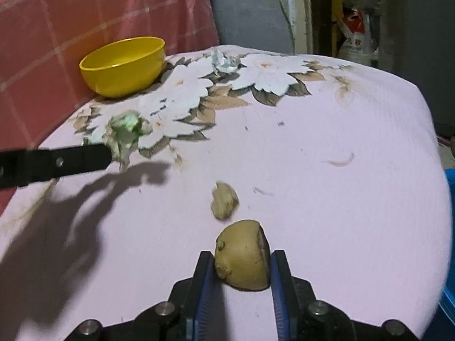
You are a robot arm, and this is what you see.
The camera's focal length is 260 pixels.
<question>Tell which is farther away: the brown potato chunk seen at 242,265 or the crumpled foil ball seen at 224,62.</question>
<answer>The crumpled foil ball</answer>
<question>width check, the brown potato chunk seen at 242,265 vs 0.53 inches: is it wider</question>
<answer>Yes</answer>
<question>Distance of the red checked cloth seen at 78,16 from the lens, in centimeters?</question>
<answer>About 26 centimeters</answer>
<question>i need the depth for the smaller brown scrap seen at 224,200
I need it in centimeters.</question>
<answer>About 15 centimeters</answer>
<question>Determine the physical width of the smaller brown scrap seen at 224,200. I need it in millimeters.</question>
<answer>About 17 millimeters</answer>
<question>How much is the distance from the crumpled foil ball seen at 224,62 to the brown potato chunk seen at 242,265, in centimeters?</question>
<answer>About 25 centimeters</answer>
